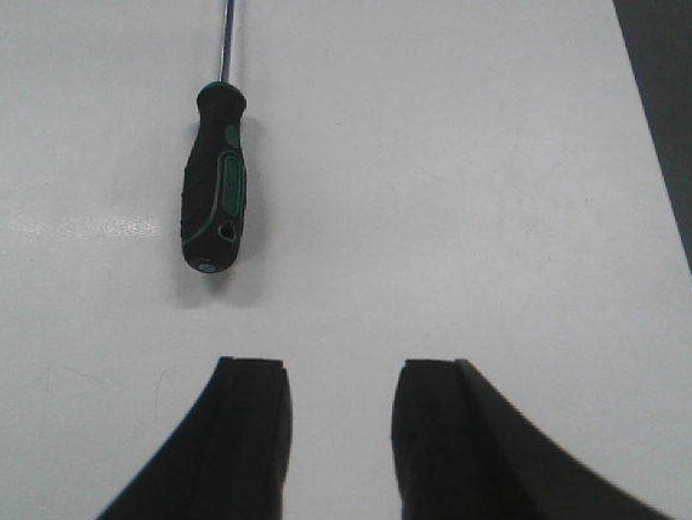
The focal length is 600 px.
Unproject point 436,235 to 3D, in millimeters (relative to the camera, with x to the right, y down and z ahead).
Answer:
(45, -12, 298)

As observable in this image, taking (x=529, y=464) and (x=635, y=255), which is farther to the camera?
(x=635, y=255)

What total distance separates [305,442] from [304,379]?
0.088 ft

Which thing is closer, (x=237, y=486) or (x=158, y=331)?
(x=237, y=486)

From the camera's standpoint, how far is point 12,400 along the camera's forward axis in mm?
267

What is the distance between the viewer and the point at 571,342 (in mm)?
271

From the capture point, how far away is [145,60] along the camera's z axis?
35.8 centimetres

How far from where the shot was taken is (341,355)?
271 millimetres

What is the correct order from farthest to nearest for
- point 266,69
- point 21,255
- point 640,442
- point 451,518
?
1. point 266,69
2. point 21,255
3. point 640,442
4. point 451,518

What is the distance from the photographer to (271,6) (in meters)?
0.38

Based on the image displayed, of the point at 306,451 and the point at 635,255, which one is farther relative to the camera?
the point at 635,255

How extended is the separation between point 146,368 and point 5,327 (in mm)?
72

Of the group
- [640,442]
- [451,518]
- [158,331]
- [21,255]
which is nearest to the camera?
[451,518]

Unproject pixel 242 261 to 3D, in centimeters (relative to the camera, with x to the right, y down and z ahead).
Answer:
(-5.1, 0.1, 29.5)

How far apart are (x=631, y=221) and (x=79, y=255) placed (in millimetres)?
273

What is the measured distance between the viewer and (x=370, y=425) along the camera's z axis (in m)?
0.26

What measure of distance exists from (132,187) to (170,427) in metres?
0.13

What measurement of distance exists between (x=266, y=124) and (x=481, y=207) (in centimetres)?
12.7

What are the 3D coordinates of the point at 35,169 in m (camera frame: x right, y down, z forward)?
(-0.166, -0.049, 0.325)

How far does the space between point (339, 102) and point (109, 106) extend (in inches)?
5.15

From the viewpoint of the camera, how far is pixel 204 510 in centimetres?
8.0

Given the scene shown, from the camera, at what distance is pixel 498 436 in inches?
3.41

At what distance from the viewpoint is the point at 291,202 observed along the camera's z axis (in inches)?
12.21
